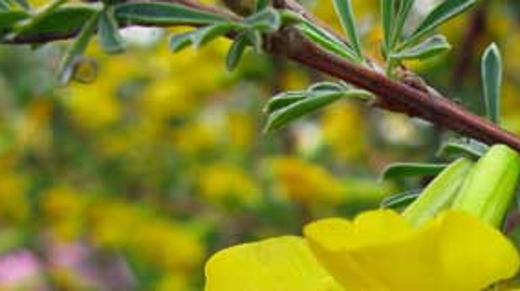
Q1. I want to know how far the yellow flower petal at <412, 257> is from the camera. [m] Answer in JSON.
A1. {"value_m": 0.129}

